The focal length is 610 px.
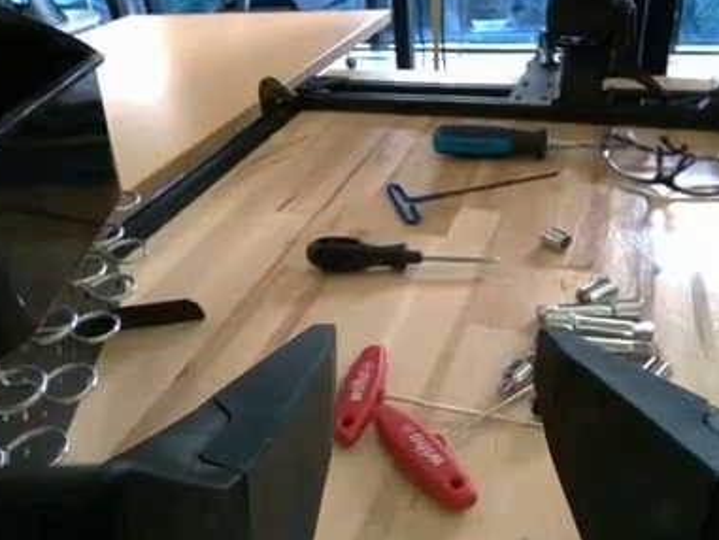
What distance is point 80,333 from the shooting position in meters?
0.445

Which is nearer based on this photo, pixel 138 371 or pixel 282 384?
pixel 282 384

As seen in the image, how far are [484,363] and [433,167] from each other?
1.016 feet

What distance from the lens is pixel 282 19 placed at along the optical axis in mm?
1426

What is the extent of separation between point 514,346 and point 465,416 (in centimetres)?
7.1

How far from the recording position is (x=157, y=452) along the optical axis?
6.4 cm

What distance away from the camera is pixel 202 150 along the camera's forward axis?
80.7 cm

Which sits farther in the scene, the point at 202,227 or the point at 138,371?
the point at 202,227

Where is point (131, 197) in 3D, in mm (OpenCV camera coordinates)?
(-257, -82, 688)

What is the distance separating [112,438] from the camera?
38.0 centimetres

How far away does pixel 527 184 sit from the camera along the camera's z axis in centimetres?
60.3

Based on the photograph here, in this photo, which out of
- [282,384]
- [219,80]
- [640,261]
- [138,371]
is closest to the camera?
[282,384]

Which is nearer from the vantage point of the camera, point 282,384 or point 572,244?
point 282,384

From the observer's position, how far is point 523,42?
3150 mm

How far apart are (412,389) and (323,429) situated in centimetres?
30.2

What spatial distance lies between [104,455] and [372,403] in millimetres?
164

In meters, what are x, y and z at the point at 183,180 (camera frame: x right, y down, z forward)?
(-0.190, -0.097, 0.661)

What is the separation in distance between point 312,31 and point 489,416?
1.123 metres

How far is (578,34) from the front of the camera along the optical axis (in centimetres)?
64.3

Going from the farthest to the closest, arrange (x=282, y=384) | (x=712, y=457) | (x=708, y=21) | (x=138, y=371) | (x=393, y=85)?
(x=708, y=21) → (x=393, y=85) → (x=138, y=371) → (x=282, y=384) → (x=712, y=457)

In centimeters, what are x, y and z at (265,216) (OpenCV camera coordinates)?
(-9.3, -5.3, 60.1)

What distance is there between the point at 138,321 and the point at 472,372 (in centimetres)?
25.6

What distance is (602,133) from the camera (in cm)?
68.2
